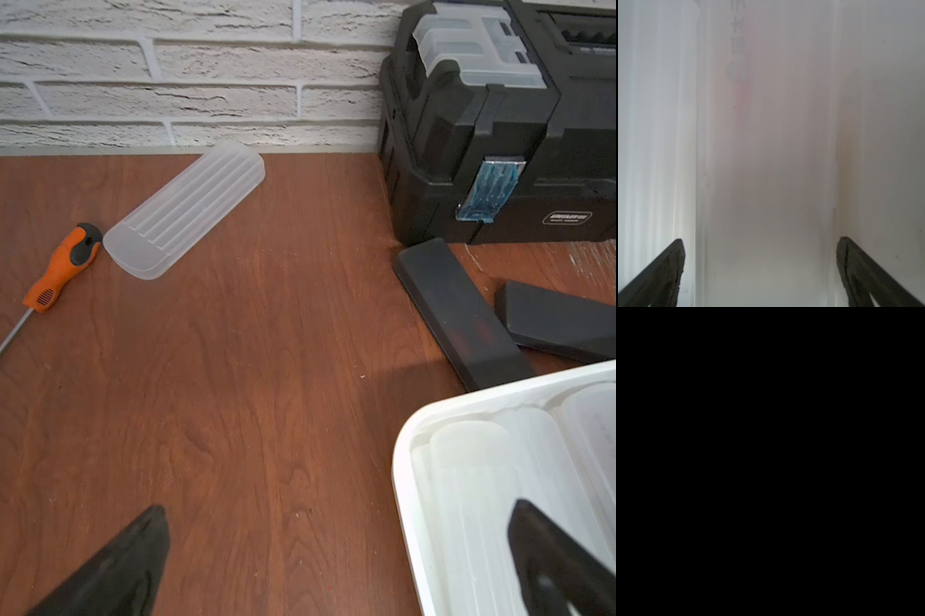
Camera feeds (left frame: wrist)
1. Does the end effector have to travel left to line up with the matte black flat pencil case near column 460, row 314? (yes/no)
no
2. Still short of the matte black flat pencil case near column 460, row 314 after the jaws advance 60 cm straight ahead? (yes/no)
no
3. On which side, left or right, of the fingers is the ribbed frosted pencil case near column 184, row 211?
left
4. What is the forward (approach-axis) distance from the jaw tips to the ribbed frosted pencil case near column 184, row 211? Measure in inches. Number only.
14.6
